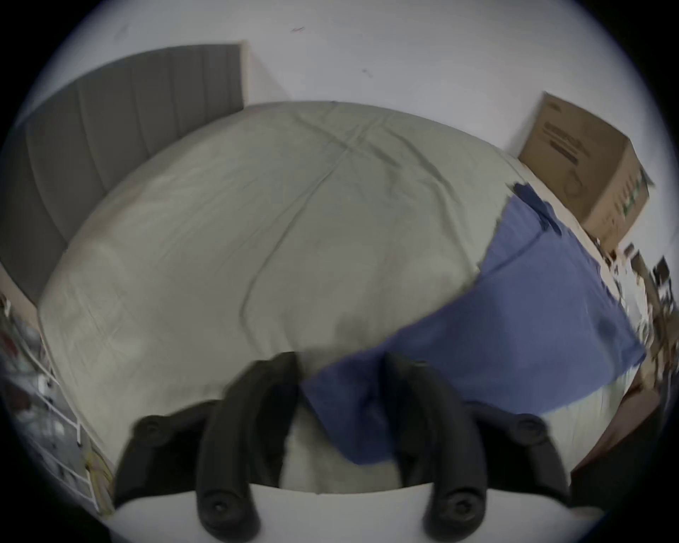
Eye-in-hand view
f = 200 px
Q1. I'm wondering how far point x=269, y=309 is from point x=477, y=323.
1. 8.3cm
2. 16.6cm
A1. 2

Q2. Could you estimate how far point x=269, y=309 is from the camera?
1. 26.5cm
2. 120.3cm
3. 56.4cm
4. 12.4cm
A2. 4

Q3. Between point x=419, y=223 and point x=230, y=255, what's closest to the camera?
1. point x=419, y=223
2. point x=230, y=255
A3. 2

Q4. Would you say point x=462, y=212 is behind point x=444, y=284, depth-wise, from the camera's view?
1. No
2. Yes
A4. 2

Q5. What distance separates point x=205, y=220 from the camera?
1. 75.1cm
2. 17.3cm
3. 36.0cm
4. 8.3cm
A5. 2

Q6. What distance separates point x=477, y=323 from the camera?
1. 14.4cm
2. 1.8cm
3. 3.7cm
4. 7.3cm
A6. 1

